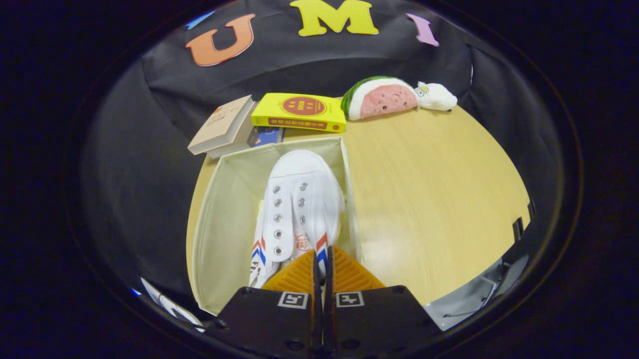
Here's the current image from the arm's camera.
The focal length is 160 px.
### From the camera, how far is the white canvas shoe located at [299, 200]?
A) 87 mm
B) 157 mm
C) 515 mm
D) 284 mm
B) 157 mm

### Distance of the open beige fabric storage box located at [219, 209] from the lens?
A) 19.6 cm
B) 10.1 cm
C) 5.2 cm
A) 19.6 cm

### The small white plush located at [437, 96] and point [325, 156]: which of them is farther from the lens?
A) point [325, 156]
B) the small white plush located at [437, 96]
B) the small white plush located at [437, 96]

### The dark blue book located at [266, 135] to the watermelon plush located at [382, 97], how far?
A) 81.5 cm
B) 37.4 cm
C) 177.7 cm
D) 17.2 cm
B) 37.4 cm

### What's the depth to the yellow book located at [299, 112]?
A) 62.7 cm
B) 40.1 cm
B) 40.1 cm

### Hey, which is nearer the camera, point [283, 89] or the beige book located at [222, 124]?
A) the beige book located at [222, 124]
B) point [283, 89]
A) the beige book located at [222, 124]

